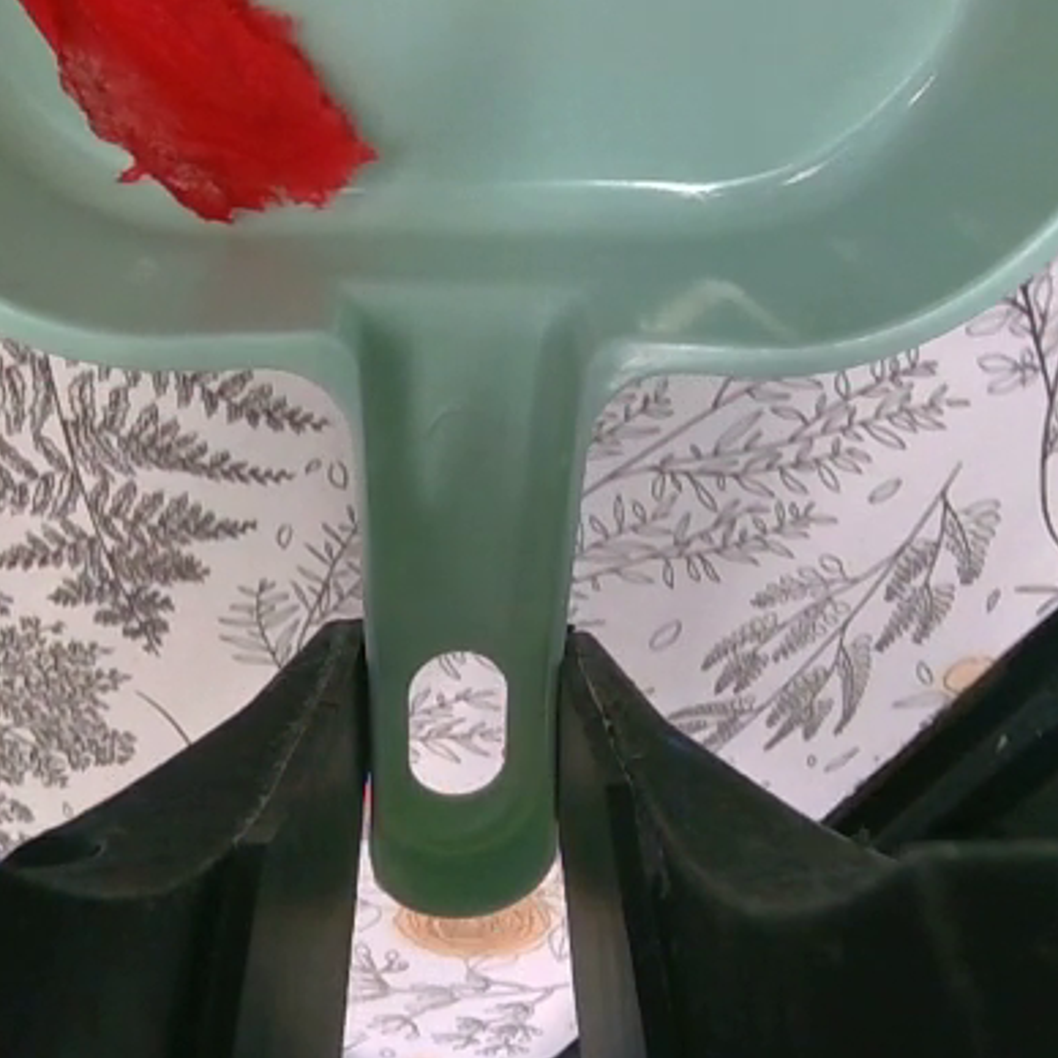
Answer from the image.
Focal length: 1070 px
<question>To swap the handle and the dustpan, which way should someone at the camera slide the handle, left or right?</question>
<answer>Right</answer>
<question>If the dustpan and the handle swapped places, which way would the dustpan have to move across the image, right or left?</question>
<answer>Left</answer>
